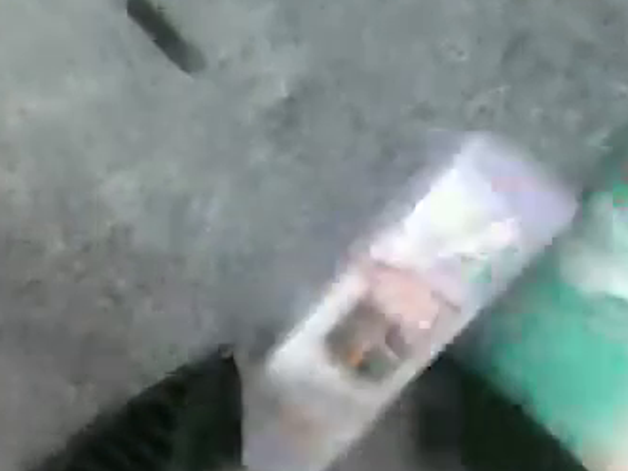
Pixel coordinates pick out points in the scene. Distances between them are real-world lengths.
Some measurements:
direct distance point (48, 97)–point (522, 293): 6.8 cm
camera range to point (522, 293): 12.0 cm
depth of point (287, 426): 13.4 cm
